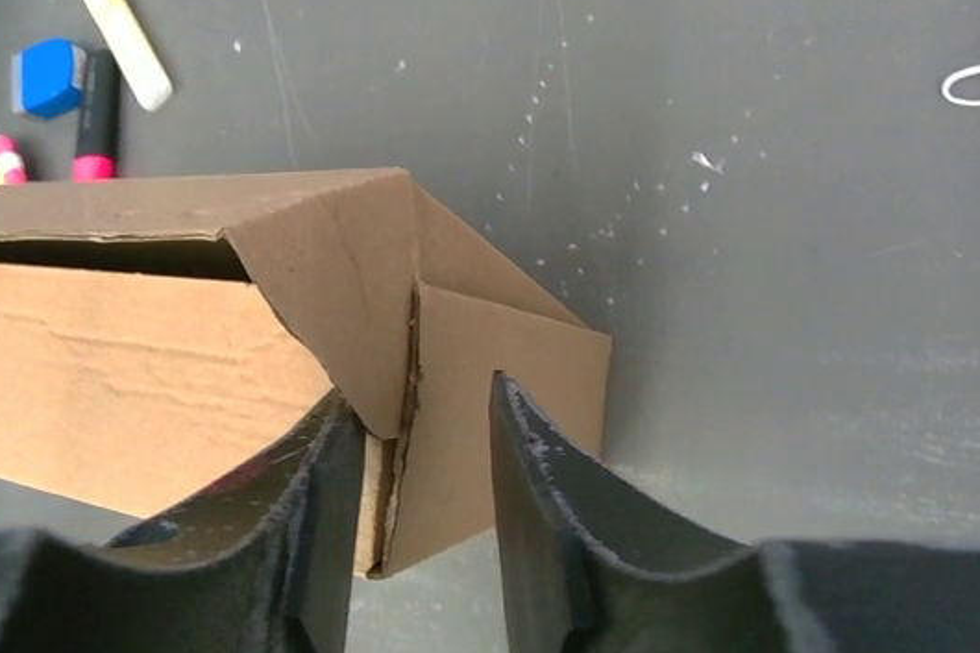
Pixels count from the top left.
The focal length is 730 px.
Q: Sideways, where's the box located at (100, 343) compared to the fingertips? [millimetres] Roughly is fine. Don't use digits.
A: left by eighty-four millimetres
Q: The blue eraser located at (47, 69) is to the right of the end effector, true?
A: nope
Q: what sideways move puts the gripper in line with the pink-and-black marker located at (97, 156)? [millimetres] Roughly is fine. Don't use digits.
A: left by two hundred ten millimetres
